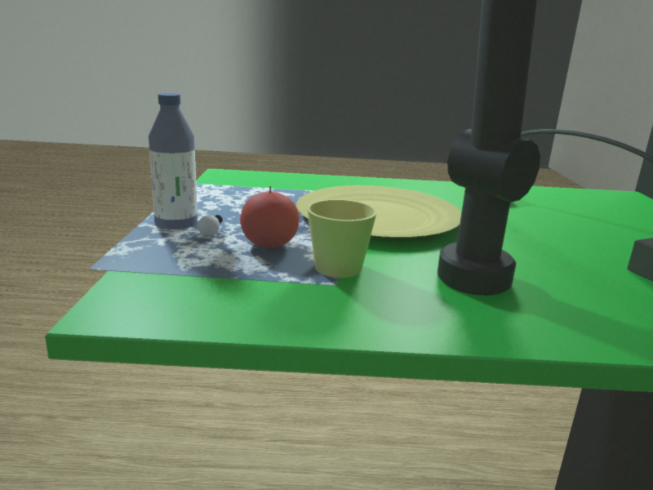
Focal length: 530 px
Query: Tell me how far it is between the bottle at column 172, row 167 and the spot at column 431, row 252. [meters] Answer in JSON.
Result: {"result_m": 0.380}
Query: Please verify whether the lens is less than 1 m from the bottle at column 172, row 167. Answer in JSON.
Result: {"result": true}
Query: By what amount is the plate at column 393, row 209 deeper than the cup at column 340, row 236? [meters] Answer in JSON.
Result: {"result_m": 0.287}
